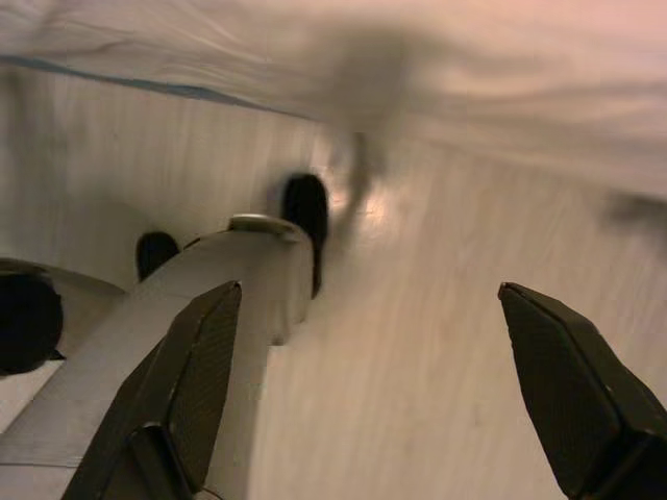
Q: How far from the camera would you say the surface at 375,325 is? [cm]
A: 66 cm
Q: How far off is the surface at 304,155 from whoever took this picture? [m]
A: 0.62 m
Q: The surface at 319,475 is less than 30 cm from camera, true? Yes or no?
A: No
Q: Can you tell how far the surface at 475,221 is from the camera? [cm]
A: 64 cm
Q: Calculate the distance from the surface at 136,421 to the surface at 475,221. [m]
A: 0.62 m
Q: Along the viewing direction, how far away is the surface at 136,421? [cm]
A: 7 cm
